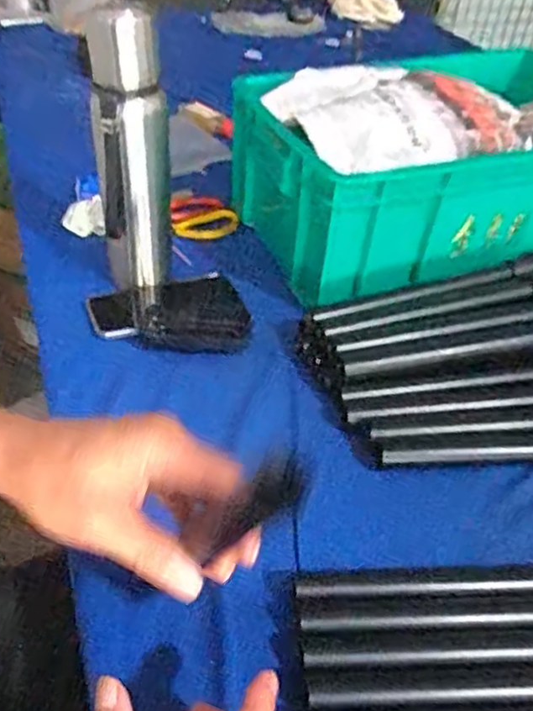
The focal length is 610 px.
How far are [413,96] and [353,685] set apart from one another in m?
0.620

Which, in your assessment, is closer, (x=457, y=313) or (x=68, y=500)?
(x=68, y=500)

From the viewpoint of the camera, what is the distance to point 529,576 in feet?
1.387

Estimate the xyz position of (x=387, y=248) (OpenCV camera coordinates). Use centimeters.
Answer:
(11.5, -9.3, 67.7)

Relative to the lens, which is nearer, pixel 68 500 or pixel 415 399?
pixel 68 500

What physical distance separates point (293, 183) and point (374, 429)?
27.8cm

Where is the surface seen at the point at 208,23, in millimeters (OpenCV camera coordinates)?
(-148, -698, 1589)

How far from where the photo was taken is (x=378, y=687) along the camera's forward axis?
0.342m

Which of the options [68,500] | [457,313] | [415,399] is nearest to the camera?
[68,500]

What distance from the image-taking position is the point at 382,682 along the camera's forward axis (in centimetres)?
34.5

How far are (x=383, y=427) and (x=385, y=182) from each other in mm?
227

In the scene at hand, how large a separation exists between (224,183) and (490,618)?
0.716 metres

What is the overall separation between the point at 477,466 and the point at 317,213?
0.935ft

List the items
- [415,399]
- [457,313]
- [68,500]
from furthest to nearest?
[457,313]
[415,399]
[68,500]

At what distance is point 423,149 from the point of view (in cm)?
69.3

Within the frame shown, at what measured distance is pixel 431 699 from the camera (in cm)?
33.9

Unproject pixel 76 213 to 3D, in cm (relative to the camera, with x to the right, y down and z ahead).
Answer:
(-24.3, -16.5, 81.1)

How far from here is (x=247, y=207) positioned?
85.3cm

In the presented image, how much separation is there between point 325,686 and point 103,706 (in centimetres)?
14.6

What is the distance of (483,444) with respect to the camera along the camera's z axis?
530 mm

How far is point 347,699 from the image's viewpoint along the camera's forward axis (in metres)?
0.332

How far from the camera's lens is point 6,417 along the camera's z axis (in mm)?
313
